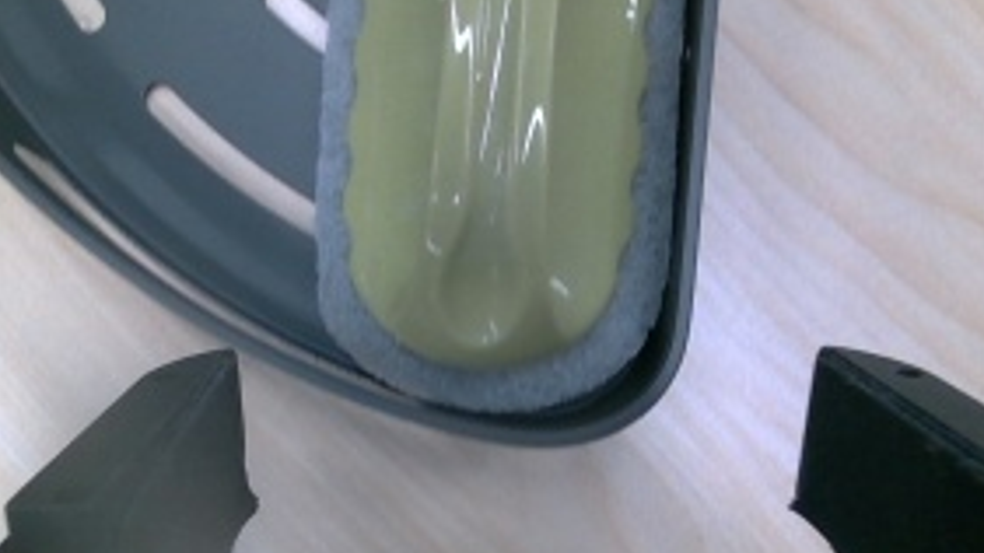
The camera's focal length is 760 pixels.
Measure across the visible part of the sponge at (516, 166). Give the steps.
True size ≈ 8.0 cm
Opposite edges: (319, 155), (675, 175)
Size in pixels = sqrt((675 - 319)^2 + (175 - 155)^2) = 357 px
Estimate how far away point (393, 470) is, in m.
0.197
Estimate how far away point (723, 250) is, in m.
0.193
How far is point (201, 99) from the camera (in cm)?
19.6
